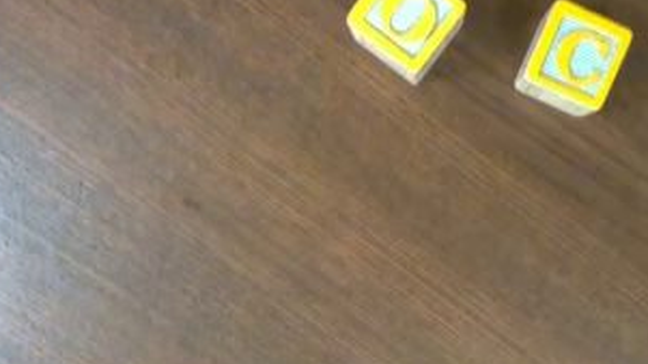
Q: What depth would a depth sensor at the camera report for the surface at 448,9? Tell me briefly.
A: The depth at the surface at 448,9 is 24.5 centimetres.
Q: From this vantage point, how far off is the surface at 29,300? Answer in a sentence.
A: In camera coordinates, the surface at 29,300 has a depth of 29.9 centimetres.
Q: Camera distance of the surface at 457,192? Answer in a sentence.
A: The camera is separated from the surface at 457,192 by 27.4 centimetres.
